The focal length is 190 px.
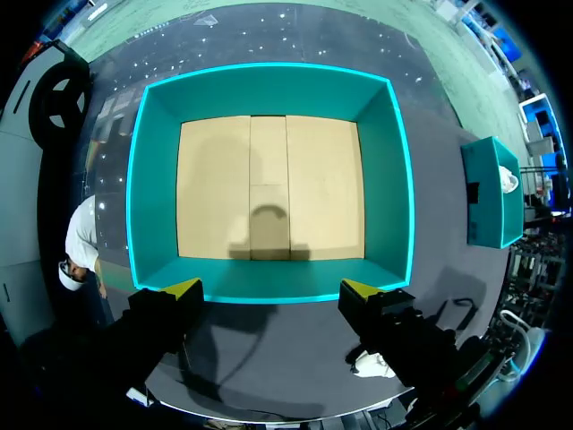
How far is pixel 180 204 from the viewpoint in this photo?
321mm

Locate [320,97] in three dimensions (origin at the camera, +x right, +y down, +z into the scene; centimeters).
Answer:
(6.5, -19.1, 26.2)

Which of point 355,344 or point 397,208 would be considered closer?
point 397,208

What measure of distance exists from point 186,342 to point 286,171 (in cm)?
43.8

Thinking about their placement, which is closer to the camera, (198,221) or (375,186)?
(375,186)

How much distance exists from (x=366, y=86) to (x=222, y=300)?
13.84 inches

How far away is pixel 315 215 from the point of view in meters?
0.33

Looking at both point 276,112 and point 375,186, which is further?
point 276,112

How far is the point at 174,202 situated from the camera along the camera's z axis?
12.35 inches

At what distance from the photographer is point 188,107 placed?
0.27m

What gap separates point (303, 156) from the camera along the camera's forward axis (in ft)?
1.07

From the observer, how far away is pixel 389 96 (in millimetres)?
200

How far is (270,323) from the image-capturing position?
1.093 feet

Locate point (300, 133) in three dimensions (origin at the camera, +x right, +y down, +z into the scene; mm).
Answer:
(37, -147, 324)

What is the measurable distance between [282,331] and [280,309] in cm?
5.7

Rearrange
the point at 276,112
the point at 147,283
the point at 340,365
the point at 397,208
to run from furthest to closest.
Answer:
1. the point at 340,365
2. the point at 276,112
3. the point at 397,208
4. the point at 147,283

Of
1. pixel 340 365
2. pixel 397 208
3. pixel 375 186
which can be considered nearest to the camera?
pixel 397 208

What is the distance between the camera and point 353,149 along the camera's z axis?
32.9cm

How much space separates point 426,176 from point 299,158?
1.017 feet

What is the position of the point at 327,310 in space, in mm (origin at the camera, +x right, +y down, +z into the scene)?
(95, 192, 337)

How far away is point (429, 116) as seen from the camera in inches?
13.25

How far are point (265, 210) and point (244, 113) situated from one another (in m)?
0.18

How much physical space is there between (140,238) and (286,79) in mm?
303
